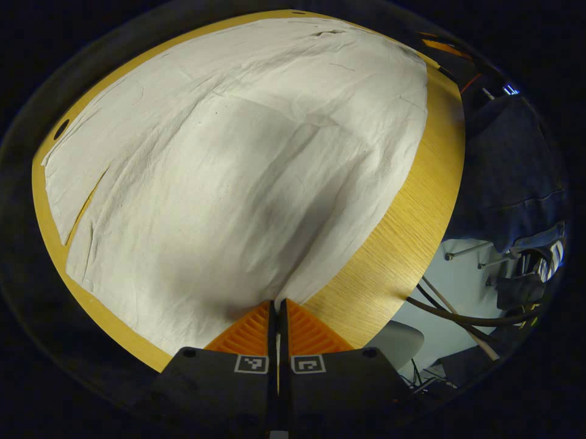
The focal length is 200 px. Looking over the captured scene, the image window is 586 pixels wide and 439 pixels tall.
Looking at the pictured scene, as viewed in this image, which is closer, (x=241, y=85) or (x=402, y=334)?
(x=241, y=85)

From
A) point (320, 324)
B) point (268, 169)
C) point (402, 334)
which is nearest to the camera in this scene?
point (320, 324)

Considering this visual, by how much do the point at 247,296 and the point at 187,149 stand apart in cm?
14.2

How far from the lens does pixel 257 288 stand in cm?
13.8

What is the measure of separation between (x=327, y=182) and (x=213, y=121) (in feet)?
0.37

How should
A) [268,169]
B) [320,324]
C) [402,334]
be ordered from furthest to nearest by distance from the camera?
[402,334] → [268,169] → [320,324]

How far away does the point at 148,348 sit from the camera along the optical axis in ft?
0.39

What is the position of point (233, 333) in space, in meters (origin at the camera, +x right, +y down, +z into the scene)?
(-0.033, 0.075, 0.090)

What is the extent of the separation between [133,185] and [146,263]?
0.08m

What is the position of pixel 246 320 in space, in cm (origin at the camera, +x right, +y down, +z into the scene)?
(-2.9, 7.3, 10.7)

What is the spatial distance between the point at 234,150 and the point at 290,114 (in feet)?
0.20

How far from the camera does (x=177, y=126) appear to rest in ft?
0.43

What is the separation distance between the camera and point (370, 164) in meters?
0.15

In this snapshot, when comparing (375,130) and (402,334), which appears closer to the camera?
(375,130)

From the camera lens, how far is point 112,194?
12.0cm

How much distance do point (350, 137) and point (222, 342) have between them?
19.0 centimetres

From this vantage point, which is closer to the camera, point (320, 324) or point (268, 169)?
point (320, 324)

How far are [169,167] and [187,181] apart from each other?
2.4 cm

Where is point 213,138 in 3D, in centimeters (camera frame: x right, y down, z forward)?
(-6.2, -7.5, 13.6)

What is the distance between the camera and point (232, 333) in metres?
0.09

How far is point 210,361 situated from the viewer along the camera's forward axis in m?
0.06

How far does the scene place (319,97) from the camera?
153mm

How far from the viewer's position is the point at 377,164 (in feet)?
0.49
